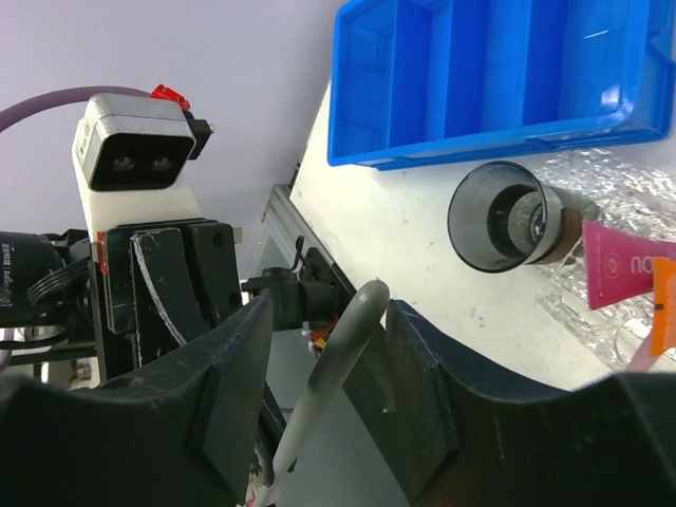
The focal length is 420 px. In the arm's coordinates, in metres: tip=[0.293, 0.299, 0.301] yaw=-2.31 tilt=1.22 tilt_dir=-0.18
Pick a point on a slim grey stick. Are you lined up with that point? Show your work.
Slim grey stick: at (351, 335)
Spot straight below the gripper: (648, 289)
Gap right in the image ≈ 0.029 m (as if seen from straight overhead; perspective puts the point's pixel left of the landing spot)
Gap up in the image ≈ -0.006 m
Image right, in the arm's axes = (cos(yaw), sin(yaw)) = (cos(-2.31), sin(-2.31)) = (-0.674, -0.739)
Image up, in the arm's axes = (-sin(yaw), cos(yaw)) = (0.739, -0.674)
Move = gap right × image right + gap up × image up = 0.029 × (-0.674, -0.739) + (-0.006) × (0.739, -0.674) = (-0.024, -0.017) m
Goal = tip + move = (0.293, 0.299) + (-0.024, -0.017) = (0.269, 0.282) m
Distance to move = √((-0.024)² + (-0.017)²) = 0.029 m
Lined up (within 0.02 m)? 0.029 ≥ 0.02, so no
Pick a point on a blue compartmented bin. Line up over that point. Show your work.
Blue compartmented bin: at (541, 99)
Spot straight below the gripper: (648, 289)
Gap right in the image ≈ -0.060 m
Gap up in the image ≈ 0.161 m
Image right, in the arm's axes = (cos(yaw), sin(yaw)) = (cos(-2.31), sin(-2.31)) = (-0.674, -0.739)
Image up, in the arm's axes = (-sin(yaw), cos(yaw)) = (0.739, -0.674)
Move = gap right × image right + gap up × image up = -0.060 × (-0.674, -0.739) + 0.161 × (0.739, -0.674) = (0.159, -0.064) m
Goal = tip + move = (0.293, 0.299) + (0.159, -0.064) = (0.452, 0.235) m
Distance to move = √(0.159² + (-0.064)²) = 0.171 m
Lined up to begin with (within 0.02 m)? 0.171 ≥ 0.02, so no
